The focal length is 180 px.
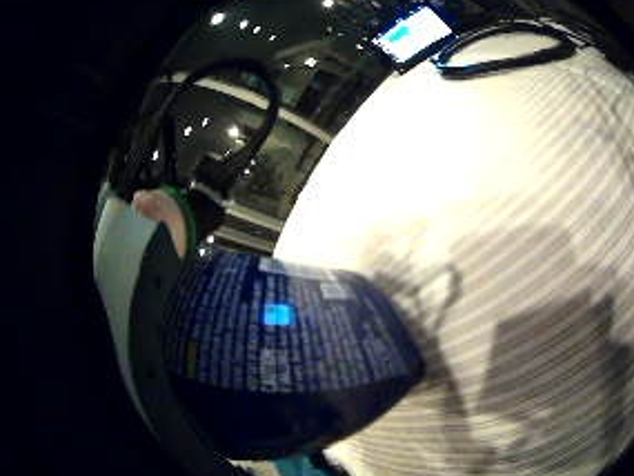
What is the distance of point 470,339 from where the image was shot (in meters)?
0.046

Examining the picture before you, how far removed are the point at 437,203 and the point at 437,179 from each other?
0.058 ft

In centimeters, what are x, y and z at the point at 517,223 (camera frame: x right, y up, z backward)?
(7.6, 0.6, -4.0)

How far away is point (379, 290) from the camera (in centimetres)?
10.7

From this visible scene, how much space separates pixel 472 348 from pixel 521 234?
5.1cm

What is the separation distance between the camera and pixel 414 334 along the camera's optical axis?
0.072 m

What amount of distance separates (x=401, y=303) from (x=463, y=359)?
4.5 cm

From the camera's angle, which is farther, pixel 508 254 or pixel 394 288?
pixel 394 288

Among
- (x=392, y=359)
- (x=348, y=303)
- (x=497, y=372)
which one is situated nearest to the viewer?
(x=497, y=372)

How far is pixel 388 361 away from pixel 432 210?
0.268ft

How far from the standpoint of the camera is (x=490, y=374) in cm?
3.2

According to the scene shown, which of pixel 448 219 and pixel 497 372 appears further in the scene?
pixel 448 219

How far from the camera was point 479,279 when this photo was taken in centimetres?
5.1

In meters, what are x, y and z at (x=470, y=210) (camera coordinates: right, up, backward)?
(0.070, 0.014, -0.063)

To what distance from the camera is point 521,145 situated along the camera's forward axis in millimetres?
39

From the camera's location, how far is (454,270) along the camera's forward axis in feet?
0.207

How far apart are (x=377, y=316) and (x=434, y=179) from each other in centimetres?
8.7

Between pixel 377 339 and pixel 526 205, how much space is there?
0.297 feet

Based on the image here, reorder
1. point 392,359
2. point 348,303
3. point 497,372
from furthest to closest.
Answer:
point 348,303 → point 392,359 → point 497,372

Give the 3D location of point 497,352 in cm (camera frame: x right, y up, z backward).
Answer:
(6.1, -4.5, -3.4)

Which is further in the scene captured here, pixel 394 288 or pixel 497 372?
pixel 394 288

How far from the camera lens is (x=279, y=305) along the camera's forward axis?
0.074 m

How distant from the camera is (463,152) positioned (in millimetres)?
72
